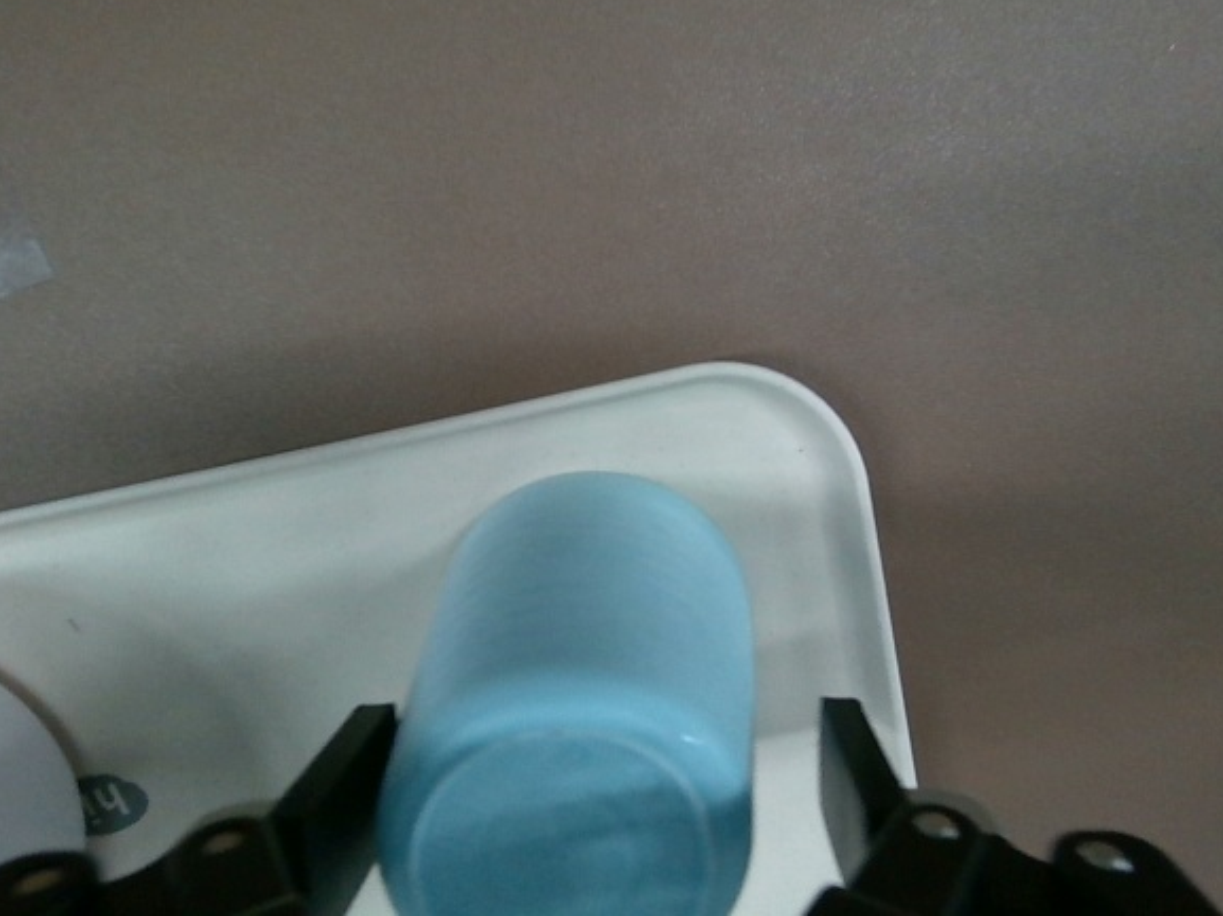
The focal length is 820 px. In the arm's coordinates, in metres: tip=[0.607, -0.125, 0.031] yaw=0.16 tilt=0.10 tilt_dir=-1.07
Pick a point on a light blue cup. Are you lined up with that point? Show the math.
Light blue cup: pixel (569, 779)
Going straight down, the gripper lands at: (612, 727)
Gap right in the picture ≈ -0.005 m
Gap up in the picture ≈ 0.019 m (measured parallel to the ground, though from here the point appears below the landing spot)
Picture right, in the arm's axes = (cos(yaw), sin(yaw)) = (cos(0.16), sin(0.16)) = (0.987, 0.159)
Picture up, in the arm's axes = (-sin(yaw), cos(yaw)) = (-0.159, 0.987)
Move = gap right × picture right + gap up × picture up = -0.005 × (0.987, 0.159) + 0.019 × (-0.159, 0.987) = (-0.008, 0.018) m
Target = tip + move = (0.607, -0.125) + (-0.008, 0.018) = (0.599, -0.107) m
Distance to move = √((-0.008)² + 0.018²) = 0.01970 m
Lined up (within 0.02 m)? 0.01970 < 0.02, so yes
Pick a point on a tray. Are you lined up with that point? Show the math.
Tray: pixel (198, 624)
Going straight down, the gripper lands at: (612, 727)
Gap right in the picture ≈ -0.100 m
Gap up in the picture ≈ 0.008 m
Picture right, in the arm's axes = (cos(yaw), sin(yaw)) = (cos(0.16), sin(0.16)) = (0.987, 0.159)
Picture up, in the arm's axes = (-sin(yaw), cos(yaw)) = (-0.159, 0.987)
Move = gap right × picture right + gap up × picture up = -0.100 × (0.987, 0.159) + 0.008 × (-0.159, 0.987) = (-0.100, -0.008) m
Target = tip + move = (0.607, -0.125) + (-0.100, -0.008) = (0.507, -0.133) m
Distance to move = √((-0.100)² + (-0.008)²) = 0.100 m
Lined up (within 0.02 m)? 0.100 ≥ 0.02, so no
